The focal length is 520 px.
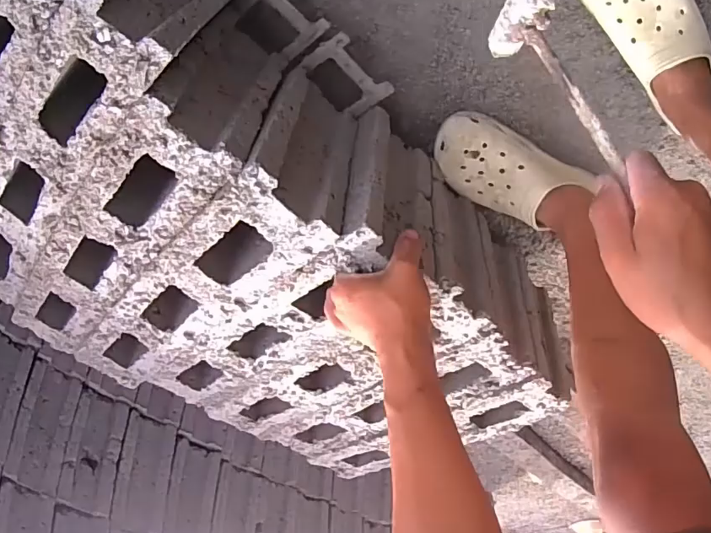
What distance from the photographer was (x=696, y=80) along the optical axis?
428 millimetres

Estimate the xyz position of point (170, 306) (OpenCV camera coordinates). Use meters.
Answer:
(-0.201, 0.036, 0.531)

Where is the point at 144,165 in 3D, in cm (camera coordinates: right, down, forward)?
(-16.9, -8.3, 38.2)

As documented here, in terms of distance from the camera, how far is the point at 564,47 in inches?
20.26

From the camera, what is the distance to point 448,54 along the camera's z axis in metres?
0.556

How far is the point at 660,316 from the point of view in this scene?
239 millimetres

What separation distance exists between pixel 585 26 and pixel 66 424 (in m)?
0.909

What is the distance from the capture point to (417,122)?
615 mm

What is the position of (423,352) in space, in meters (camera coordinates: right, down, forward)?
(0.053, 0.067, 0.396)

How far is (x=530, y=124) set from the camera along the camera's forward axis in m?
0.593

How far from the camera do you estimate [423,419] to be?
1.147ft

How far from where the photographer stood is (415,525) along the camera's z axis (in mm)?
308

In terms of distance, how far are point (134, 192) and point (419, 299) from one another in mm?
255

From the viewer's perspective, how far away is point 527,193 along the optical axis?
0.586 meters
